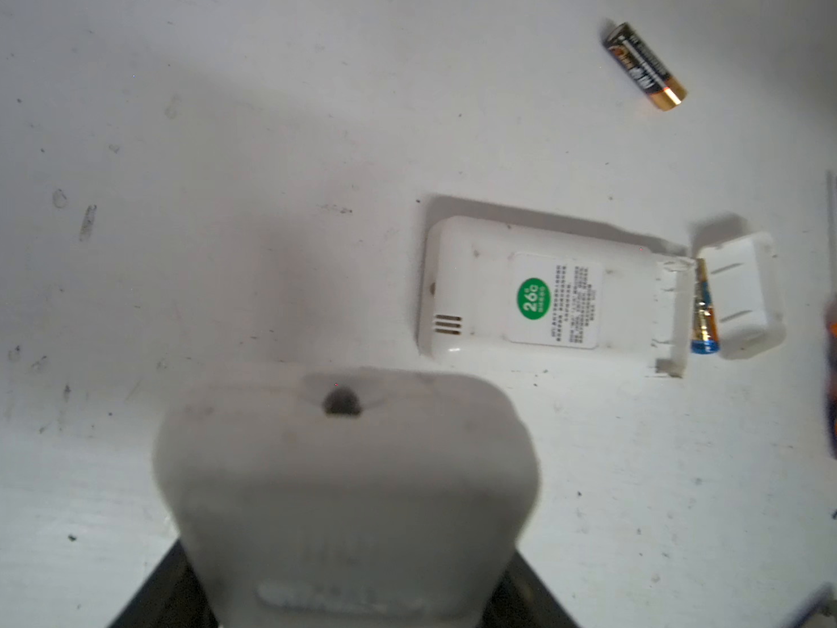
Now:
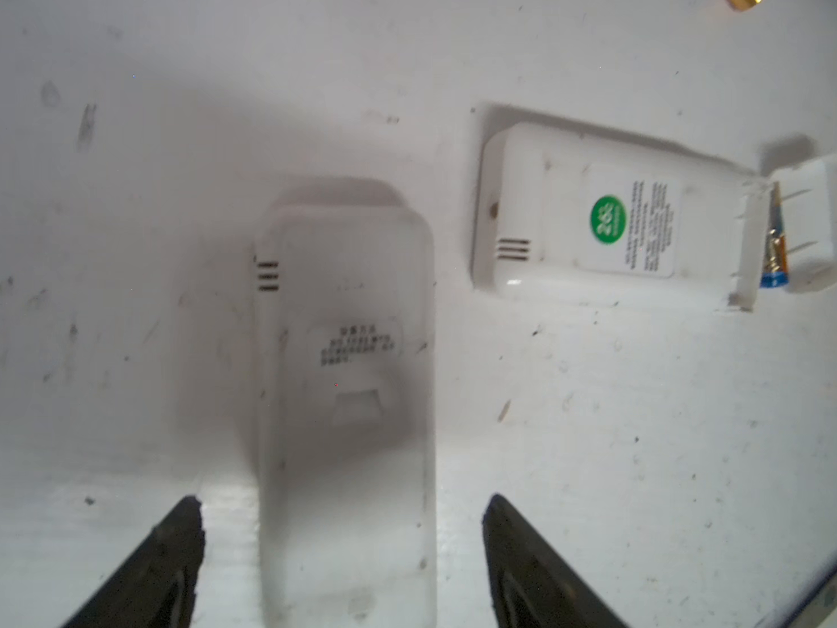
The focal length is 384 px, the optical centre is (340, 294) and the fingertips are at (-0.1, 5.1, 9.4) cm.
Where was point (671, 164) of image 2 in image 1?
[592, 249]
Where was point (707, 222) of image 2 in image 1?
[628, 299]
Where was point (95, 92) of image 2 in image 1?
[95, 195]
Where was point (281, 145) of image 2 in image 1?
[250, 235]
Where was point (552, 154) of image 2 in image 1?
[480, 244]
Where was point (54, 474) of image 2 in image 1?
[42, 514]
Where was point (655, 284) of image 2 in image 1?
[581, 354]
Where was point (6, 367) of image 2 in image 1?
[9, 420]
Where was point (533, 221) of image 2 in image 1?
[464, 301]
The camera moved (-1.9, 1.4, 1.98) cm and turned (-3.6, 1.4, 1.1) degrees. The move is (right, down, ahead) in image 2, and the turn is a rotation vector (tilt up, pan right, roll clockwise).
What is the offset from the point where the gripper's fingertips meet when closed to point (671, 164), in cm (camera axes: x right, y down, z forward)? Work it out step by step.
Same point in image 1: (592, 249)
Lens distortion: small
Corrected for the turn = (592, 249) rotated by (3.6, -1.4, -1.1) degrees = (580, 220)
Parallax in x = 580 - 671 = -91 px
Pixels from centre = 580 - 340 = 240 px
Depth = (focal length * move right - pixels from centre * move ahead) / parallax = (384 * (-1.9) - 240 * 1.98) / (-91) = (-729.6 - 475.2) / (-91) = -1204.8 / (-91) = 13.2 cm
Right of the camera ≈ 11.4 cm
Down from the camera ≈ -4.2 cm
Offset = (right, down, depth) - fingertips = (11.4, -4.2, 13.2) - (-0.1, 5.1, 9.4) = (11.5, -9.3, 3.8) cm
If I closed now, would that point be between the fingertips? no
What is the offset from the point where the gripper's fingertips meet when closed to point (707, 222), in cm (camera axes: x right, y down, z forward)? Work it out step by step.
Same point in image 1: (628, 299)
Lens distortion: small
Corrected for the turn = (628, 299) rotated by (3.6, -1.4, -1.1) degrees = (614, 270)
Parallax in x = 614 - 707 = -93 px
Pixels from centre = 614 - 340 = 274 px
Depth = (focal length * move right - pixels from centre * move ahead) / parallax = (384 * (-1.9) - 274 * 1.98) / (-93) = (-729.6 - 542.52) / (-93) = -1272.12 / (-93) = 13.7 cm
Right of the camera ≈ 13.2 cm
Down from the camera ≈ -2.4 cm
Offset = (right, down, depth) - fingertips = (13.2, -2.4, 13.7) - (-0.1, 5.1, 9.4) = (13.3, -7.5, 4.3) cm
If I closed now, would that point be between the fingertips? no
